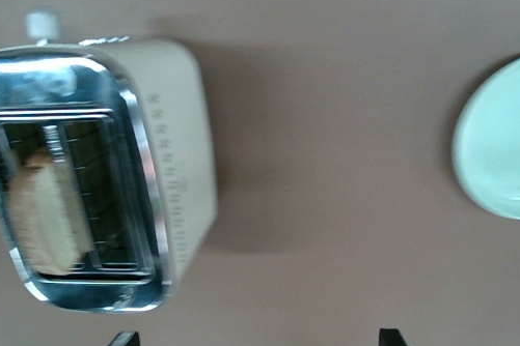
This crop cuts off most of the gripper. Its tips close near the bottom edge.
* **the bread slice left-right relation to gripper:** left
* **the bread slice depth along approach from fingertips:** 16.1 cm
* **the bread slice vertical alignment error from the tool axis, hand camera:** 3.1 cm up
